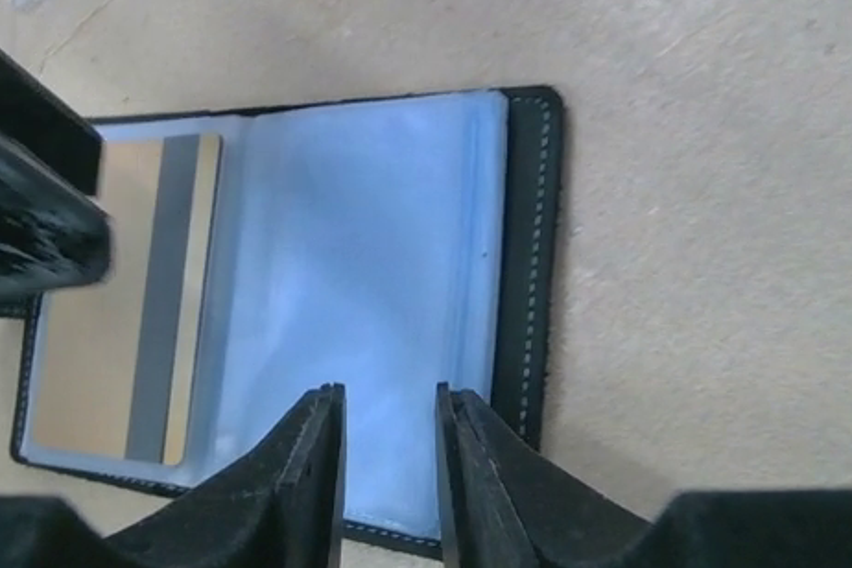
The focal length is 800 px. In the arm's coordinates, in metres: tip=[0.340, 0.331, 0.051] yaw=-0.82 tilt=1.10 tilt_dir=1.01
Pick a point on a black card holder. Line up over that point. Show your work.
Black card holder: at (535, 115)
Spot straight below the gripper: (462, 432)
Offset right in the image ≈ 0.025 m
Offset up in the image ≈ 0.067 m
Image right, in the arm's axes = (cos(yaw), sin(yaw)) = (cos(-0.82), sin(-0.82)) = (0.682, -0.731)
Image up, in the arm's axes = (-sin(yaw), cos(yaw)) = (0.731, 0.682)
Move = offset right × image right + offset up × image up = 0.025 × (0.682, -0.731) + 0.067 × (0.731, 0.682) = (0.066, 0.027) m
Goal = tip + move = (0.340, 0.331) + (0.066, 0.027) = (0.406, 0.358) m
Distance to move = √(0.066² + 0.027²) = 0.071 m
Lined up before moving (within 0.02 m)? 0.071 ≥ 0.02, so no
